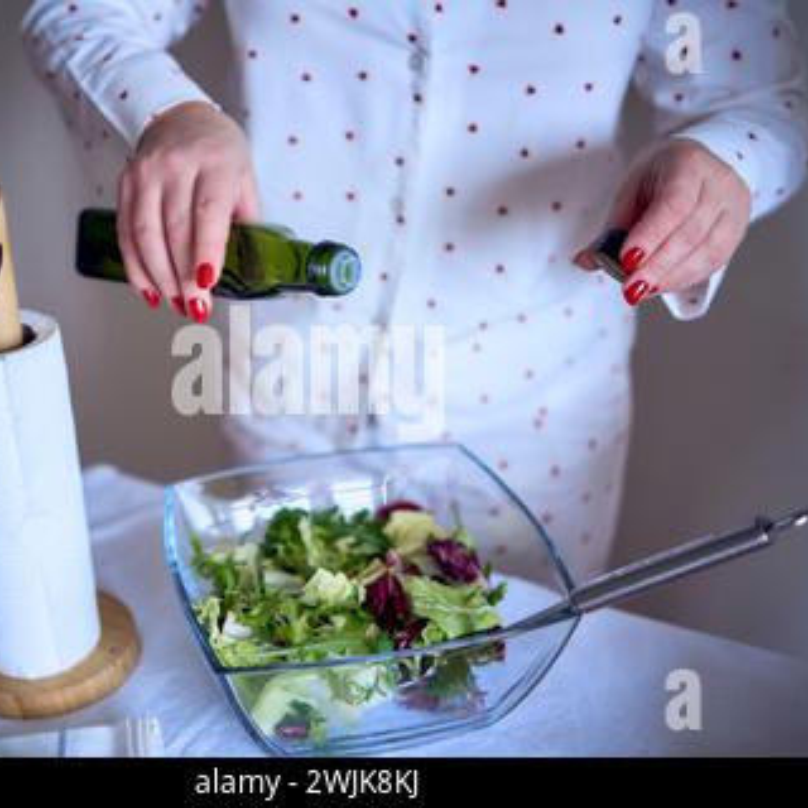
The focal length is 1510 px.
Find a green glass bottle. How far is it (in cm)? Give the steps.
Location: (243, 261)
Opposite edges: (77, 243), (359, 273)
Size in the image = √((359 − 77)² + (273 − 243)²) = 284 px
True size ≈ 18.2 cm
Depth = focal length × true size ÷ size in the image = 1510 × 18.2 ÷ 284 = 96.8 cm
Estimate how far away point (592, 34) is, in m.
1.071
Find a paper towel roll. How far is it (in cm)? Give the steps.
Location: (18, 501)
Opposite edges: (23, 311), (44, 675)
Size in the image = √((44 − 23)² + (675 − 311)²) = 365 px
True size ≈ 22.8 cm
Depth = focal length × true size ÷ size in the image = 1510 × 22.8 ÷ 365 = 94.3 cm
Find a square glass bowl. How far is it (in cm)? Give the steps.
Location: (382, 677)
Opposite edges: (165, 541), (564, 642)
Size in the image = √((564 − 165)² + (642 − 541)²) = 412 px
True size ≈ 25.7 cm
Depth = focal length × true size ÷ size in the image = 1510 × 25.7 ÷ 412 = 94.2 cm
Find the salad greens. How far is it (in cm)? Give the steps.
Location: (344, 612)
Opposite edges: (203, 624), (503, 594)
Size in the image = √((503 − 203)² + (624 − 594)²) = 301 px
True size ≈ 19.1 cm
Depth = focal length × true size ÷ size in the image = 1510 × 19.1 ÷ 301 = 95.8 cm
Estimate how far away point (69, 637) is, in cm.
100.2
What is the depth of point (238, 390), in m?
1.268
